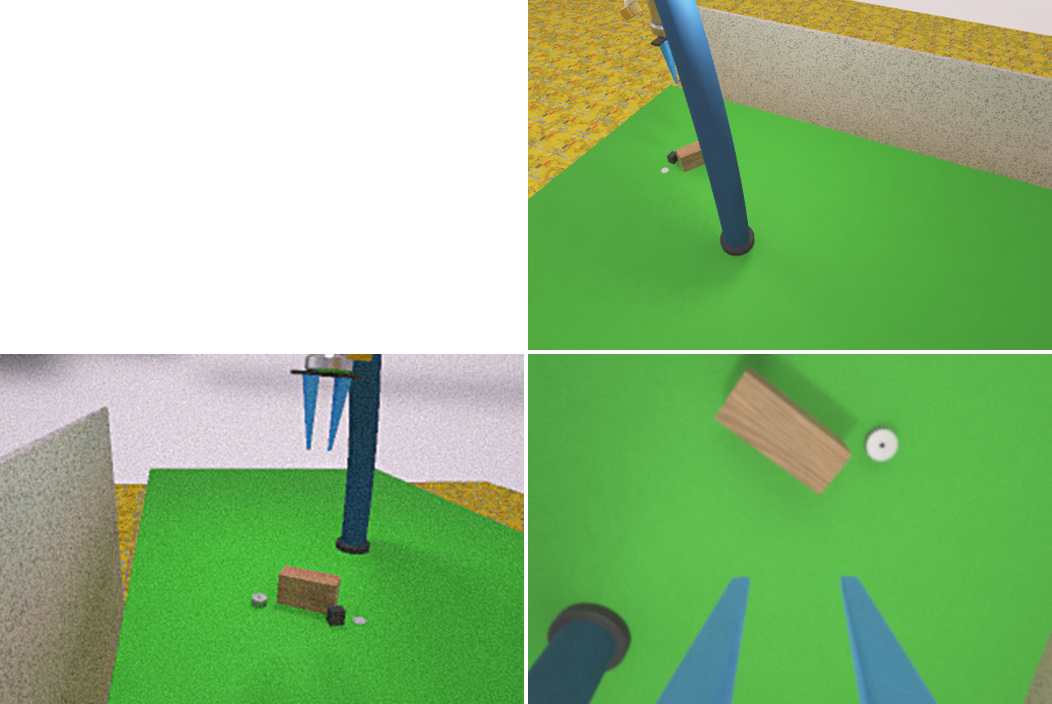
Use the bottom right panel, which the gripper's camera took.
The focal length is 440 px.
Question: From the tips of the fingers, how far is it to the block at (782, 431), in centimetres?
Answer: approx. 23.6 cm

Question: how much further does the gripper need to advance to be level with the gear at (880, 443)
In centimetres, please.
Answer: approx. 30.1 cm

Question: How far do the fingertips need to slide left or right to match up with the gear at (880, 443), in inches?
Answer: 3.4 in right

